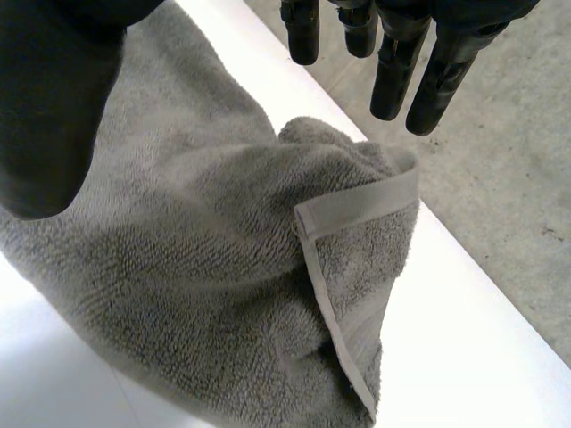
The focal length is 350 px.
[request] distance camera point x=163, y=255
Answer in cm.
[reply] 16.0 cm
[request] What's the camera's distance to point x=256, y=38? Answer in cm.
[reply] 61.1 cm
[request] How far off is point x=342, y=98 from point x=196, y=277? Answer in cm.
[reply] 55.7 cm
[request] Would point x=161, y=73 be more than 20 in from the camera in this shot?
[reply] no
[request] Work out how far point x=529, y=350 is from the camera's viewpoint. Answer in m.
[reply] 0.478 m
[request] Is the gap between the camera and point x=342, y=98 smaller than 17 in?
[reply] no
